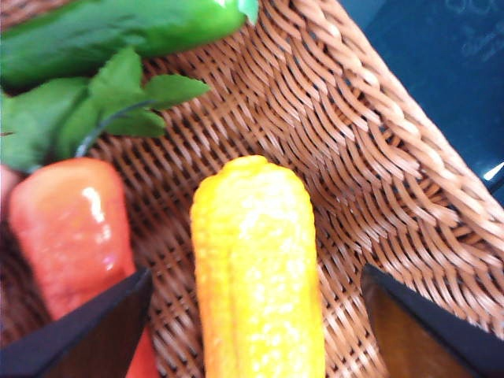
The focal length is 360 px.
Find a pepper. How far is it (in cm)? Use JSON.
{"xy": [67, 210], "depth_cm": 12.8}
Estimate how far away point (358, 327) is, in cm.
17.0
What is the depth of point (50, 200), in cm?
12.7
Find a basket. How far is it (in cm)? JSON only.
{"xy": [303, 96], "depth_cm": 15.5}
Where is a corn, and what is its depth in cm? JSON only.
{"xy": [253, 224], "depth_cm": 12.2}
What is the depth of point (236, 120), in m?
0.180
